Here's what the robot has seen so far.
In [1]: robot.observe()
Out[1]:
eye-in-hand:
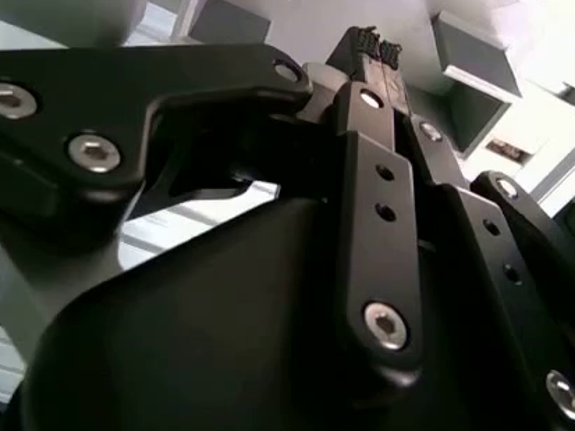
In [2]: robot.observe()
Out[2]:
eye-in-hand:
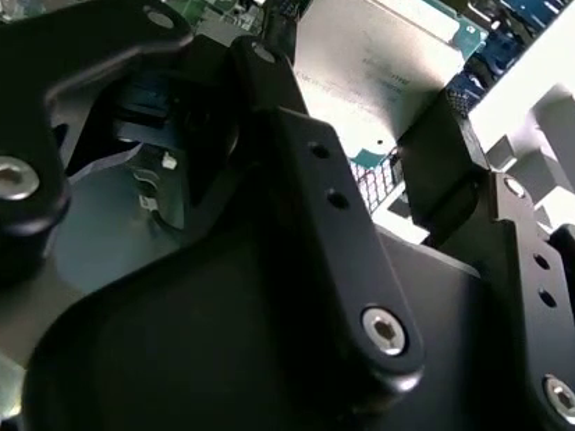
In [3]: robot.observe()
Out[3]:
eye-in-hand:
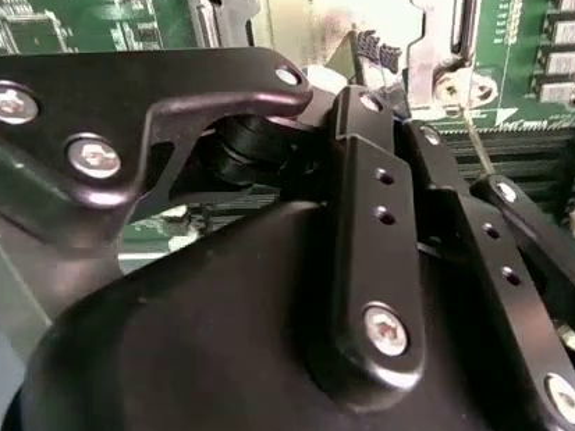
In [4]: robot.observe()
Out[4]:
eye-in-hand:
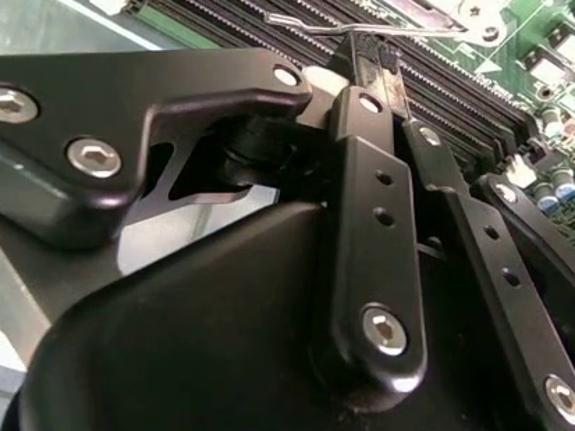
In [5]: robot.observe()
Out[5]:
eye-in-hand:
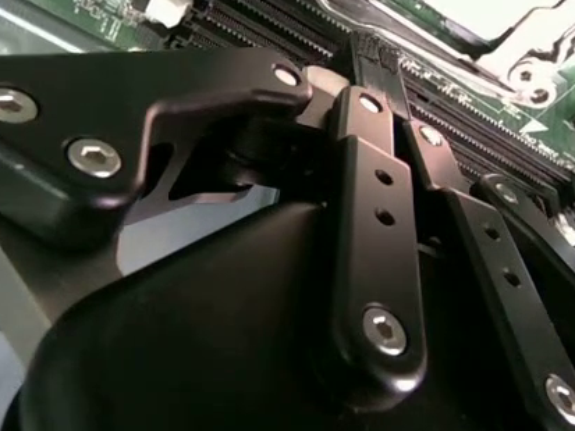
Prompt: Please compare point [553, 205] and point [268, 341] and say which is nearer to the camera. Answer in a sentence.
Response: Of the two, point [553, 205] and point [268, 341], the one nearest the camera is point [268, 341].

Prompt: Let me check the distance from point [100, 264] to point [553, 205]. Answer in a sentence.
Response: The distance from point [100, 264] to point [553, 205] is 161 mm.

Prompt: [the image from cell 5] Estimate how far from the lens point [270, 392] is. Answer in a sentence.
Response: The z-distance from the camera to point [270, 392] is 65 mm.

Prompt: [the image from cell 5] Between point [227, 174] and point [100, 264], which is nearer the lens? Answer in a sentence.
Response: Of point [100, 264] and point [227, 174], the shallower in depth is point [100, 264].

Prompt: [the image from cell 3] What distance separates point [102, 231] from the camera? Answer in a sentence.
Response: The estimated depth of point [102, 231] from the camera is 75 mm.

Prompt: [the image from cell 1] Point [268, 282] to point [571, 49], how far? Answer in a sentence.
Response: From point [268, 282] to point [571, 49] it is 210 mm.

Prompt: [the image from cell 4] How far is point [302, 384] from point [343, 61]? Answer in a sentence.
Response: Between point [302, 384] and point [343, 61], the distance is 107 mm.

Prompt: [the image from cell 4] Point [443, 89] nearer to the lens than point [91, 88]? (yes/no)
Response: No

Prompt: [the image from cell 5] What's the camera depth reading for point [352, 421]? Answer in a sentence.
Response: By my estimate, point [352, 421] is 66 mm from the camera.

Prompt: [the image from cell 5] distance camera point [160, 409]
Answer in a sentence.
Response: Point [160, 409] is at a depth of 58 mm.

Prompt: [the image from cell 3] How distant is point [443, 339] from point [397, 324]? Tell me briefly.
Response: Straight-line distance, point [397, 324] to point [443, 339]: 16 mm.

